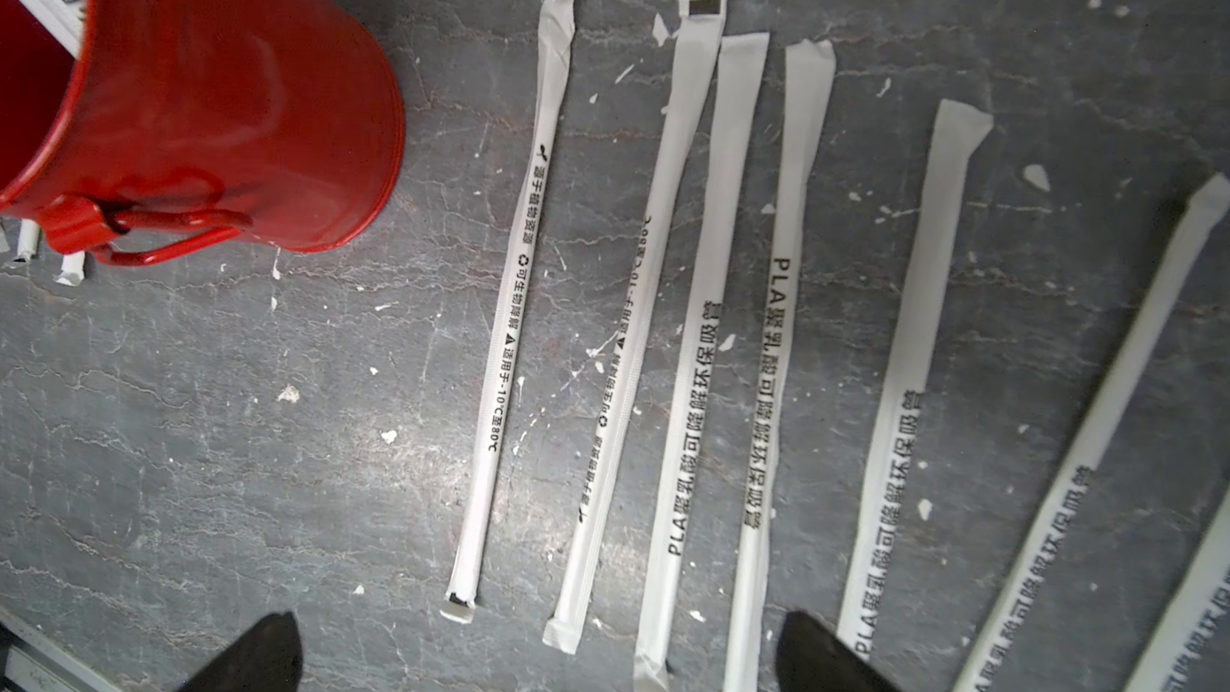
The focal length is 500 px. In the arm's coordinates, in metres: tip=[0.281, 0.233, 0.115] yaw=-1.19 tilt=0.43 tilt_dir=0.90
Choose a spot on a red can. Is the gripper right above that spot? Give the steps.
Red can: pixel (219, 120)
Where the gripper would land: (605, 470)
Offset right in the picture ≈ -0.090 m
Offset up in the picture ≈ 0.102 m
Picture right, in the arm's axes = (cos(yaw), sin(yaw)) = (cos(-1.19), sin(-1.19)) = (0.372, -0.928)
Picture up, in the arm's axes = (-sin(yaw), cos(yaw)) = (0.928, 0.372)
Move = offset right × picture right + offset up × picture up = -0.090 × (0.372, -0.928) + 0.102 × (0.928, 0.372) = (0.061, 0.121) m
Target = tip + move = (0.281, 0.233) + (0.061, 0.121) = (0.342, 0.354) m
Distance to move = √(0.061² + 0.121²) = 0.136 m
Lined up (within 0.02 m)? 0.136 ≥ 0.02, so no
